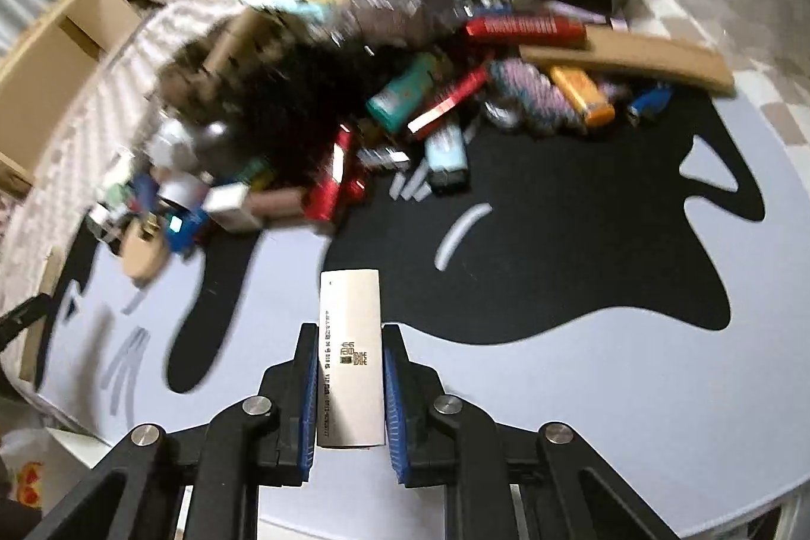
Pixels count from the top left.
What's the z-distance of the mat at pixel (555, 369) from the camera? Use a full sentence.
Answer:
Relative to the camera, the mat sits at a depth of 13.3 centimeters.
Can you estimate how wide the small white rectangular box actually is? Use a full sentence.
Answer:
The true width of the small white rectangular box is 1.8 centimeters.
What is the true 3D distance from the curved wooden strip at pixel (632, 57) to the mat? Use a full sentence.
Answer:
The distance from the curved wooden strip to the mat is 19.4 centimeters.
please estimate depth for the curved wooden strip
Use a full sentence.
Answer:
The curved wooden strip appears at a camera distance of 15.7 centimeters.
